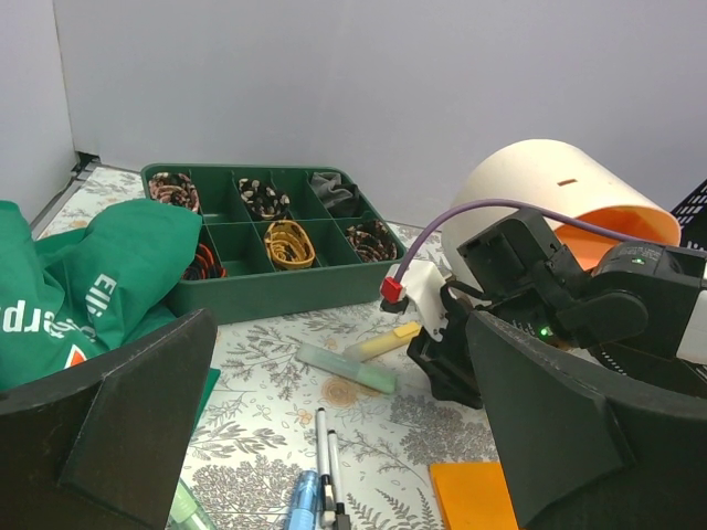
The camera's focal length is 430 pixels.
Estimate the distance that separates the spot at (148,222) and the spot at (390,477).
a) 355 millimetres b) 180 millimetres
a
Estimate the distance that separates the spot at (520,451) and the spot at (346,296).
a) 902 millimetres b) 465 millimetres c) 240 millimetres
b
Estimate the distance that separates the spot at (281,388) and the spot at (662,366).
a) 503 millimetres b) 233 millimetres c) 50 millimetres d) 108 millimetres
a
